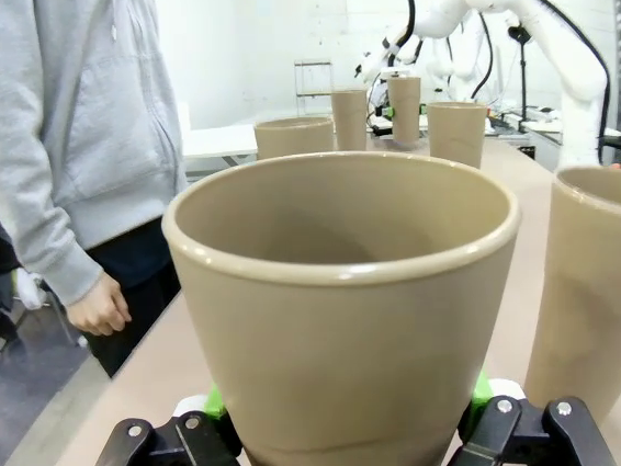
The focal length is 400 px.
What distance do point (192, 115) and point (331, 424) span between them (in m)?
2.543

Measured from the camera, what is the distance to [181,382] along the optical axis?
11.46 inches

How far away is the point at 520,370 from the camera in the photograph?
267 millimetres

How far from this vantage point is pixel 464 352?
0.233 ft

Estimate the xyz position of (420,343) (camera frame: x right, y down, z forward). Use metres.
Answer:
(0.018, 0.019, 0.063)

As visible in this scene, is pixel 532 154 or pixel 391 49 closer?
pixel 391 49

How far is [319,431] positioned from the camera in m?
0.075

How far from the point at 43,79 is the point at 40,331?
1982 millimetres

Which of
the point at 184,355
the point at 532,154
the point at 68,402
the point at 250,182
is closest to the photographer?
the point at 250,182

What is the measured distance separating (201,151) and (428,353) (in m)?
1.252

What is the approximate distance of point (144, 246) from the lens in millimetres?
592

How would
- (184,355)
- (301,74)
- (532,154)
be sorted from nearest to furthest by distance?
(184,355), (532,154), (301,74)

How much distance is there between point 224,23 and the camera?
114.79 inches

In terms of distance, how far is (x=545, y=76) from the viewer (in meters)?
3.129

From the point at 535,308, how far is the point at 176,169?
0.561 m

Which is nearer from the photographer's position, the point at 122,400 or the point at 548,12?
the point at 122,400

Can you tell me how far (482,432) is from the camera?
3.12 inches

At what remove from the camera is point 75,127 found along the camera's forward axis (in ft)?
1.592

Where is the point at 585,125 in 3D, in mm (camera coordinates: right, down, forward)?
(695, -273, 815)

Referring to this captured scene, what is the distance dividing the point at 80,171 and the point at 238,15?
3.394m

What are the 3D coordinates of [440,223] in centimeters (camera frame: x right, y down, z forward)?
(3.7, -0.3, 10.9)

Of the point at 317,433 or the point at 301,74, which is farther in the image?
the point at 301,74

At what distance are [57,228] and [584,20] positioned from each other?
14.715 feet
